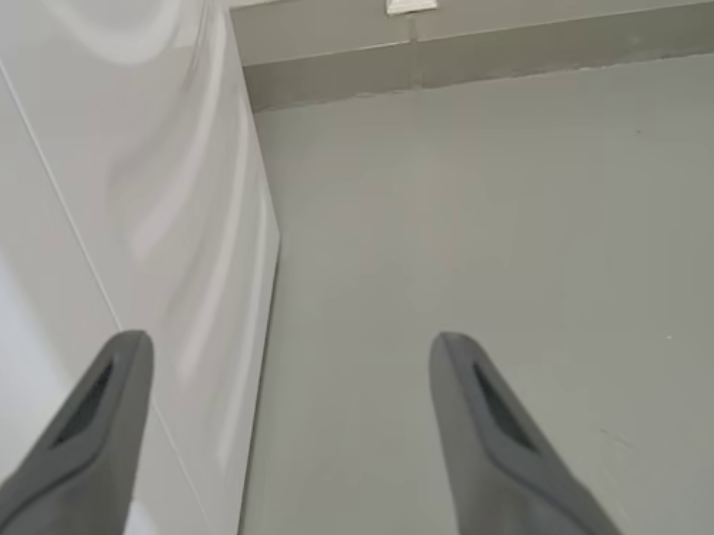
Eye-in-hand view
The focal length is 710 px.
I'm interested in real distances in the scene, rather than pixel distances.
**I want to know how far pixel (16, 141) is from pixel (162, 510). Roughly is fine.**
Approximately 21cm.

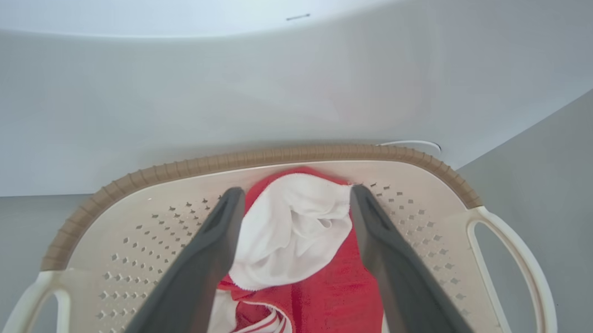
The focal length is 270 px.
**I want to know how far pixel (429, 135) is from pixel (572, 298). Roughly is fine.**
Approximately 40cm.

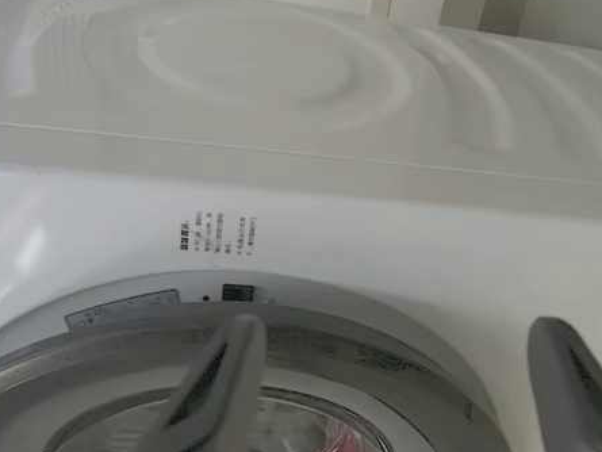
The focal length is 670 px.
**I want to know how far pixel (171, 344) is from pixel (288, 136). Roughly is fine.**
Approximately 16cm.

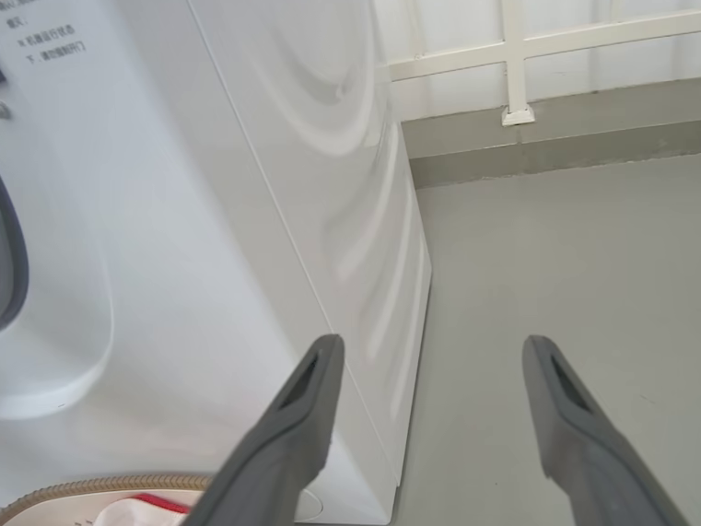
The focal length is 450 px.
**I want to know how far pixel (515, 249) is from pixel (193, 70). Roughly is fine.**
Approximately 62cm.

